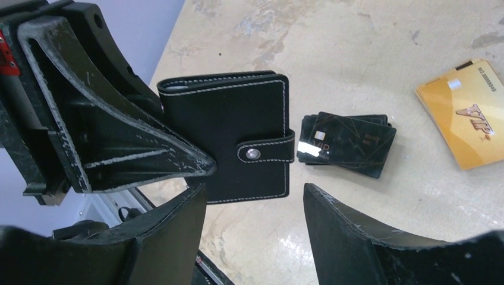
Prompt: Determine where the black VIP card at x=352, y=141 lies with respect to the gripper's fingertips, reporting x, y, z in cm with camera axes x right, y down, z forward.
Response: 10.4, -3.1, 12.5

